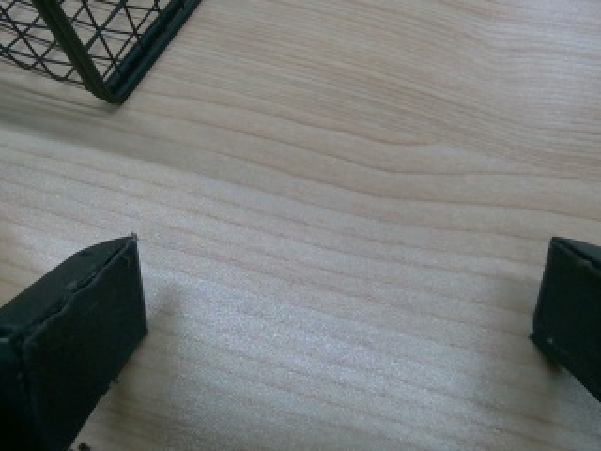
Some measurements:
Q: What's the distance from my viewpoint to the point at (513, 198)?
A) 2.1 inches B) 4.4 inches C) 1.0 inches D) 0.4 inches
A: B
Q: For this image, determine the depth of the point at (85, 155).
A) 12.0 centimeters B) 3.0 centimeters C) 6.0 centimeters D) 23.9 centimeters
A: A
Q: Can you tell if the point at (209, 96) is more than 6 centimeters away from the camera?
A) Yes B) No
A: A
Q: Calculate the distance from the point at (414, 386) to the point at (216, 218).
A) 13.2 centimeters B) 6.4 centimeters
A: B
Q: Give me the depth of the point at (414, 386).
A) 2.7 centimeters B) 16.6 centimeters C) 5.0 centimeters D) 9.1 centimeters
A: D
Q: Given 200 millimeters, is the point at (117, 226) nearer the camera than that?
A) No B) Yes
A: B
